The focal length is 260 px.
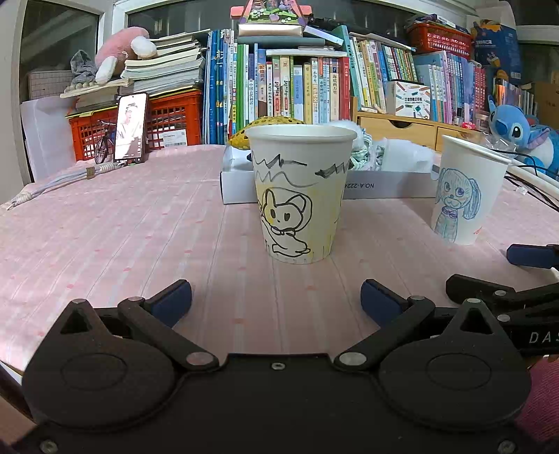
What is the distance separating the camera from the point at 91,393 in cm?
3.7

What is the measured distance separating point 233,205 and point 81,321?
0.207 m

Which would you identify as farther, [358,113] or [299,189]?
[358,113]

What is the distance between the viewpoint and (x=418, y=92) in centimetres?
55.7

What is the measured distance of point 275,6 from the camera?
523mm

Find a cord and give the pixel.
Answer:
(52,185)

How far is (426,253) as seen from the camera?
0.612 ft

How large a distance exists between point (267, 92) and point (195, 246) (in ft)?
1.627

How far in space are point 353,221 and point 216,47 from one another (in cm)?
51.0

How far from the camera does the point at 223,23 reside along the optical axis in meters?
0.682

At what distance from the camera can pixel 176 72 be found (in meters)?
0.477

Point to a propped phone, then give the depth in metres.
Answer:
(131, 127), 0.470 metres

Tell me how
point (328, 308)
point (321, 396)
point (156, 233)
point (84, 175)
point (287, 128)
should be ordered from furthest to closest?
1. point (84, 175)
2. point (156, 233)
3. point (287, 128)
4. point (328, 308)
5. point (321, 396)

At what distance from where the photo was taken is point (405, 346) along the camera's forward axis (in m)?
0.059

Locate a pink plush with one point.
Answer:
[121,49]

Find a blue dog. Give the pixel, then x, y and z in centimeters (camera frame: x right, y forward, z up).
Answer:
[468,189], at (16.0, 17.6, 2.6)

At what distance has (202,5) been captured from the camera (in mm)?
627

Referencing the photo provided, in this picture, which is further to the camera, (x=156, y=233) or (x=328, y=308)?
(x=156, y=233)

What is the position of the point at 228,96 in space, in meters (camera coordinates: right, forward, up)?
(-0.113, 0.544, 0.284)

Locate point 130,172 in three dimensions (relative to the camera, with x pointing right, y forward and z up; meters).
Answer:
(-0.265, 0.409, 0.086)

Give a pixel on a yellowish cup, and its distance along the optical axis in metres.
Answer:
[300, 196], 0.155 metres

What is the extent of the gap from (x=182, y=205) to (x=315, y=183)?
17.5 centimetres
